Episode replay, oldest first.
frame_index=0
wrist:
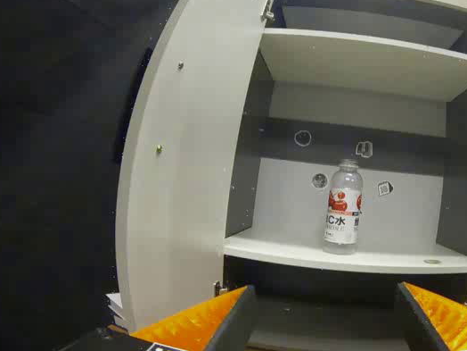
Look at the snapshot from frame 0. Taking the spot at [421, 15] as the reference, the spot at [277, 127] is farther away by 27.3 cm.
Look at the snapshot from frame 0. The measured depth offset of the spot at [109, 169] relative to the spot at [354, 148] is 22.3 cm.
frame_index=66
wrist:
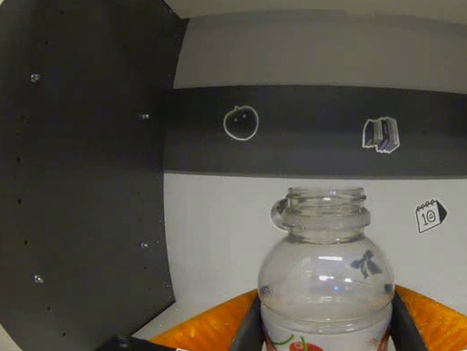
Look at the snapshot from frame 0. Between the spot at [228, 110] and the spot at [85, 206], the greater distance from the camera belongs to the spot at [85, 206].
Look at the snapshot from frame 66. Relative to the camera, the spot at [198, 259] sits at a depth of 34.0 cm.
